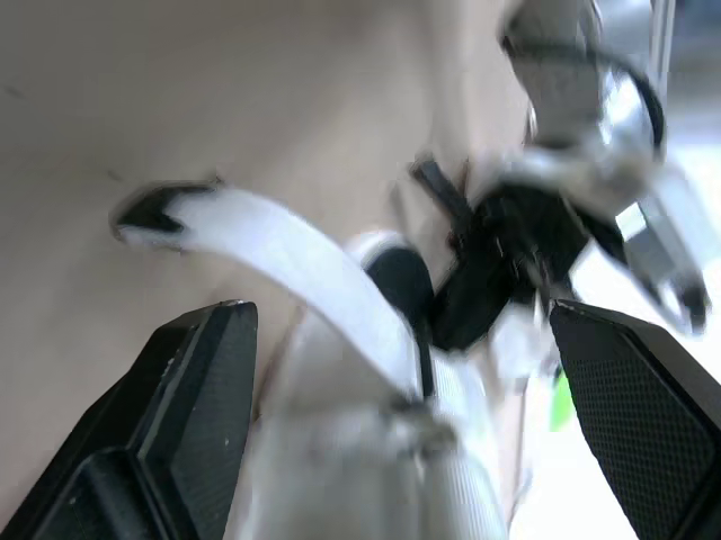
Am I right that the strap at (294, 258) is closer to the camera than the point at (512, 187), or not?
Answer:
yes
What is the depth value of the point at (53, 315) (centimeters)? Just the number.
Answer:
9.1
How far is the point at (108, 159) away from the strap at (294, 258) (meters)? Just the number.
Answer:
0.046
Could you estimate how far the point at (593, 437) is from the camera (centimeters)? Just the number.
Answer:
8.4
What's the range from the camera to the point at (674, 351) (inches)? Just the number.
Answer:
2.8
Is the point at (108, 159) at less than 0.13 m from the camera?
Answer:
yes
